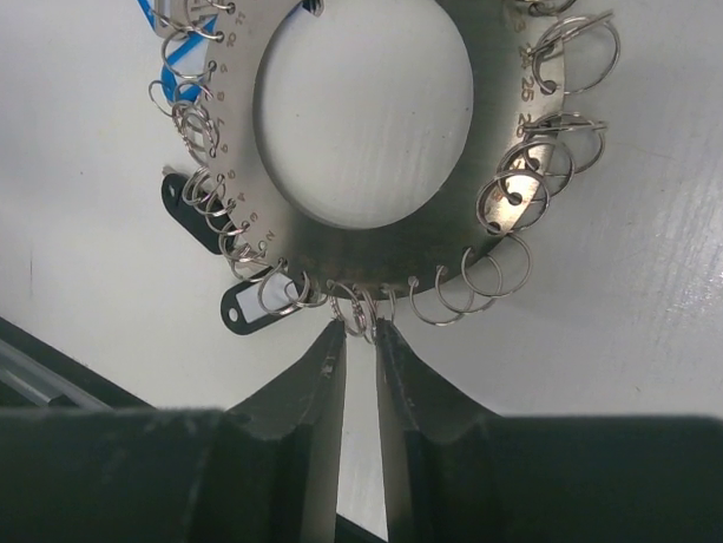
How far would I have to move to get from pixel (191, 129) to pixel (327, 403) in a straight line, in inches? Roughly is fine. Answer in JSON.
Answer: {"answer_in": 6}
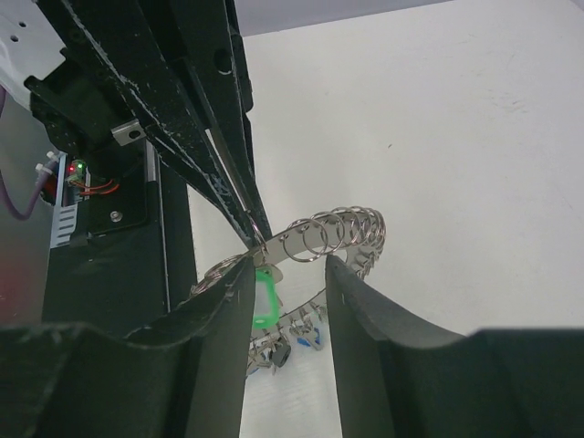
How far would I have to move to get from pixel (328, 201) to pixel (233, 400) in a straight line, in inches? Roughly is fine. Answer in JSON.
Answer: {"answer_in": 14}
